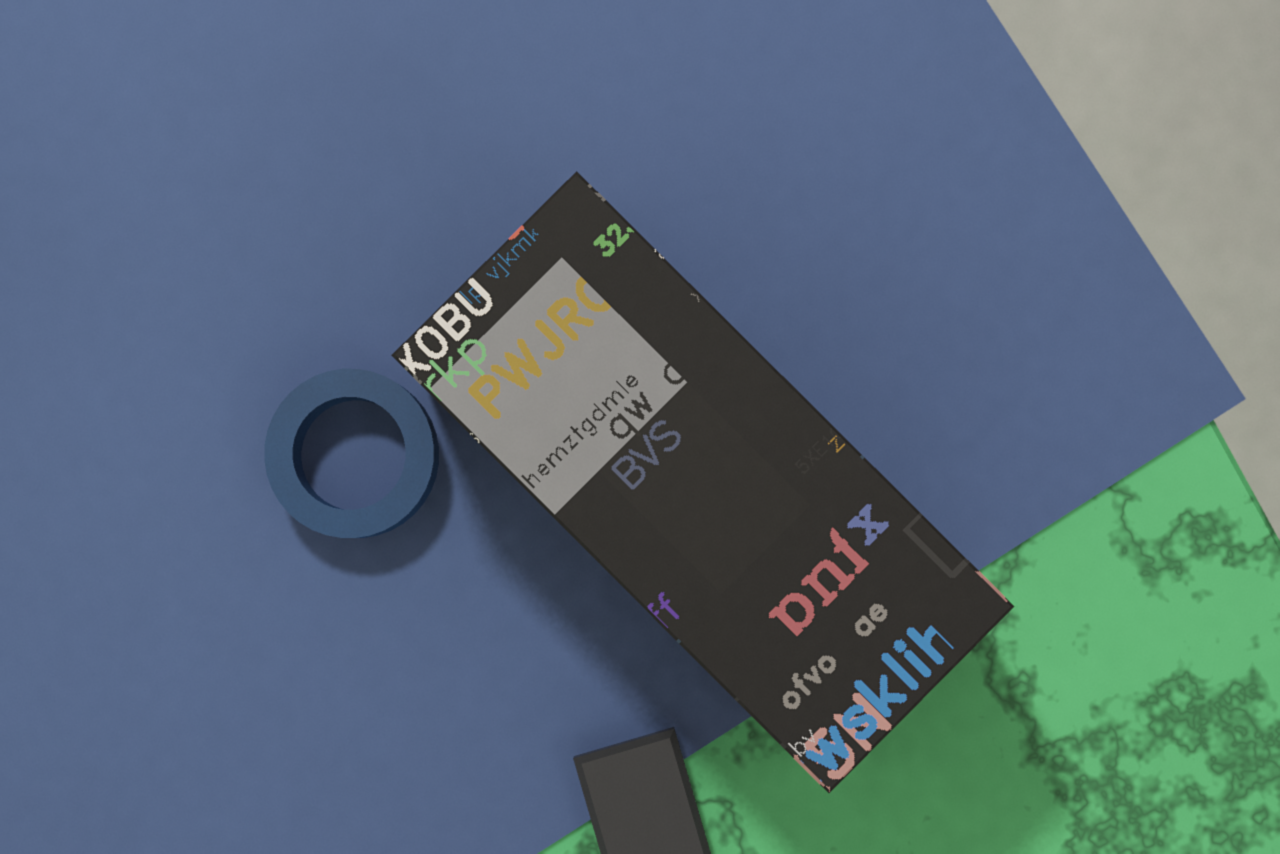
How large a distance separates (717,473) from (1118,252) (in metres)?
0.165

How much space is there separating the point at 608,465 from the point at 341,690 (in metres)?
0.136

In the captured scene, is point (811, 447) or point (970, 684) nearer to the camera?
point (811, 447)

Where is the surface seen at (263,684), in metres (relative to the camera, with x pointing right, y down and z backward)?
(-0.109, 0.074, -0.727)

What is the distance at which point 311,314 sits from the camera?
73.2 centimetres

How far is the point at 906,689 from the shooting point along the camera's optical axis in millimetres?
635

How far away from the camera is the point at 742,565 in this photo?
63.6cm

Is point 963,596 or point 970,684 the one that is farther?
point 970,684

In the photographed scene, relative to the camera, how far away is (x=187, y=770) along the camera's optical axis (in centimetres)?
72.6

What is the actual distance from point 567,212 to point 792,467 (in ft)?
0.283

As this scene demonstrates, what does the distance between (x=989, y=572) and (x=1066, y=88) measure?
66.5cm

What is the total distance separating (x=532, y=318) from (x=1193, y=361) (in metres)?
0.209

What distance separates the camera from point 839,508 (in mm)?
637

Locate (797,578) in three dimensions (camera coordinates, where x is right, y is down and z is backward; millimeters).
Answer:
(40, 38, -636)

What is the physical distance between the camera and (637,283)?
64.0 cm

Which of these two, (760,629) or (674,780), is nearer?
(760,629)

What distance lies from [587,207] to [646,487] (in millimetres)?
73

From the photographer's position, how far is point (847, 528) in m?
0.637

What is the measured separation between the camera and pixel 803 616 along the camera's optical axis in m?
0.636

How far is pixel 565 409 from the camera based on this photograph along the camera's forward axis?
63.8 centimetres

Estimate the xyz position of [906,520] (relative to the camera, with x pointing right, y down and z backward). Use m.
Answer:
(0.067, 0.024, -0.637)
